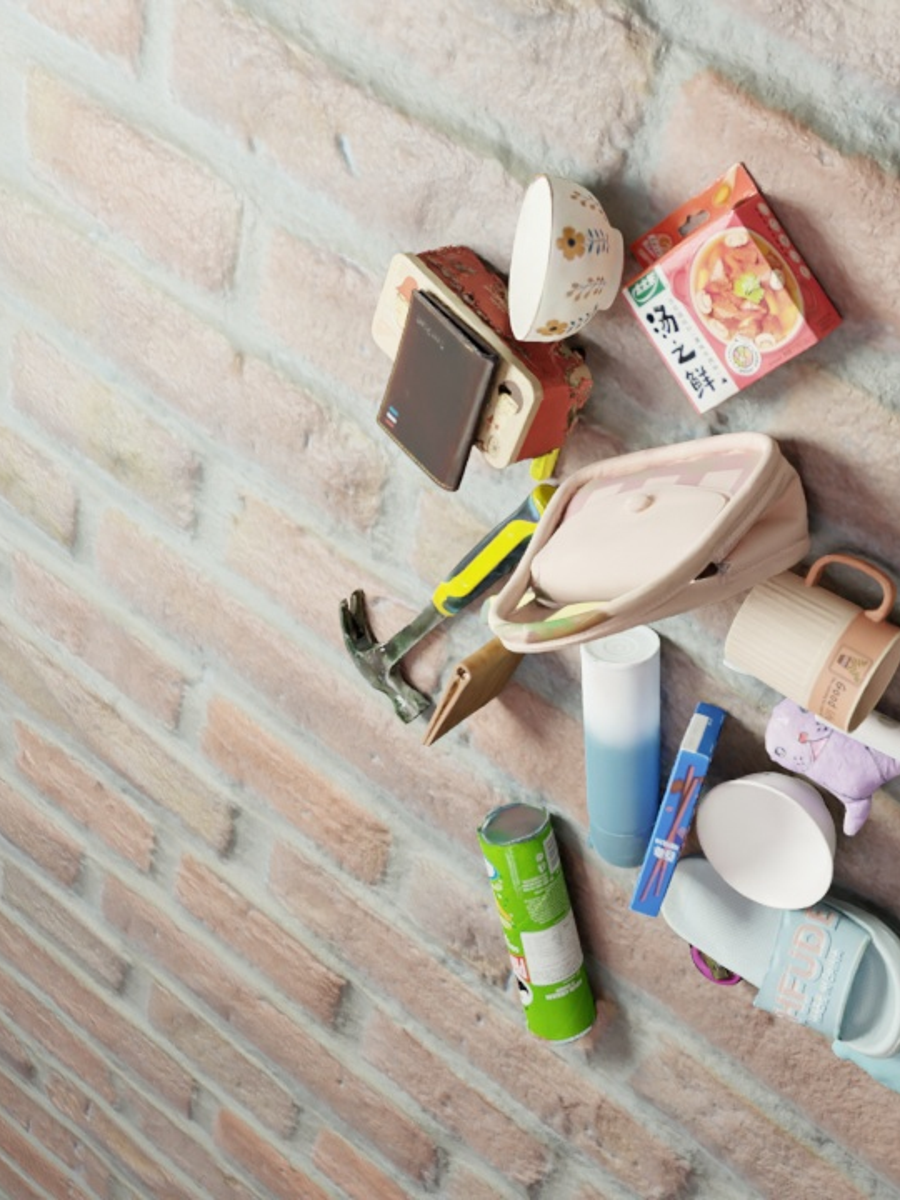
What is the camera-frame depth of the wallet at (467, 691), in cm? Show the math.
Edge pixels: (423, 743), (522, 654)
Real size across the view ≈ 11.3 cm
Apparent size = √((522 - 423)² + (743 - 654)²) = 133 px
Focal length ≈ 1530 px
Depth = focal length · real size / apparent size = 1530 · 11.3 / 133 = 130.0 cm
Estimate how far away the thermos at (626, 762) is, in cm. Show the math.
Edge pixels: (621, 632), (620, 868)
Real size across the view ≈ 19.6 cm
Apparent size = √((621 - 620)² + (868 - 632)²) = 236 px
Depth = focal length · real size / apparent size = 1530 · 19.6 / 236 = 127.1 cm
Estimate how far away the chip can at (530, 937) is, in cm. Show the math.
Edge pixels: (508, 802), (566, 1041)
Real size across the view ≈ 23.1 cm
Apparent size = √((566 - 508)² + (1041 - 802)²) = 246 px
Depth = focal length · real size / apparent size = 1530 · 23.1 / 246 = 143.7 cm
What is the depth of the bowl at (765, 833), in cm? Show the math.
Edge pixels: (697, 840), (835, 840)
Real size across the view ≈ 10.9 cm
Apparent size = 835 - 697 = 138 px
Depth = focal length · real size / apparent size = 1530 · 10.9 / 138 = 120.8 cm
